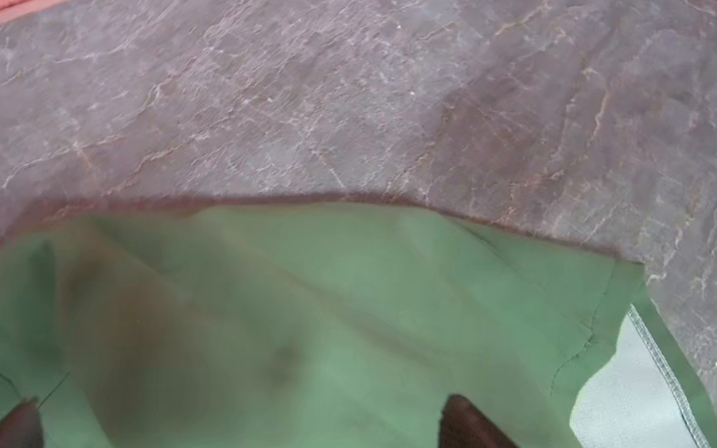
The point at [186, 170] and the point at [666, 132]: which is further from the camera?
(1) the point at [186, 170]
(2) the point at [666, 132]
(2)
Which is closer to where the photo was taken from, the point at [561, 133] or the point at [77, 99]?
(1) the point at [77, 99]
(2) the point at [561, 133]
(1)
Next, the distance between the point at [561, 133] and the point at [160, 108].
(1) 164mm
(2) 555mm
(3) 301mm
(4) 1023mm
(3)
If I'm looking through this camera, how far away is the point at [259, 77]?
(1) 326mm
(2) 641mm
(3) 84mm
(4) 166mm
(1)
I need to know if the point at [160, 108] is closer than 500mm to the camera.
(1) Yes
(2) No
(1)
If I drew a straight line from the point at [666, 132] to the point at [259, 77], how long would it be?
(1) 318mm
(2) 165mm
(1)
Could you check if the point at [253, 194] is closer to the camera than 180mm?
(1) Yes
(2) No
(2)
Distance, the point at [186, 170] to the point at [77, 99]?
(1) 95mm
(2) 44mm
(1)
